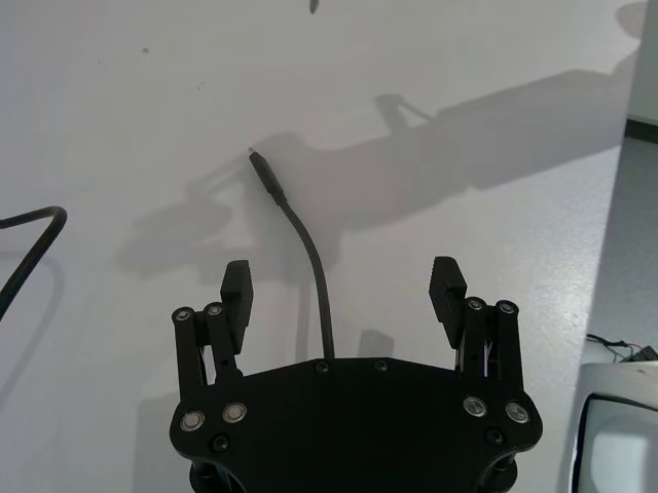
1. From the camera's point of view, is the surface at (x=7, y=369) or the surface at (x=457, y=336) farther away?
surface at (x=7, y=369)
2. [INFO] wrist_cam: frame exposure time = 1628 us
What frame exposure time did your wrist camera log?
The logged frame exposure time was 1628 us.
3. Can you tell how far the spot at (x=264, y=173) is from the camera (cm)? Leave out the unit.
23.9
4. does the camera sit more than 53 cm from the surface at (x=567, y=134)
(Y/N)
N
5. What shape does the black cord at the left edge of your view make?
A sharp bend, like a hook
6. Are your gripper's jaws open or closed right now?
Open
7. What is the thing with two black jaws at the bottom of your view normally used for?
It is used for gripping and picking up objects.
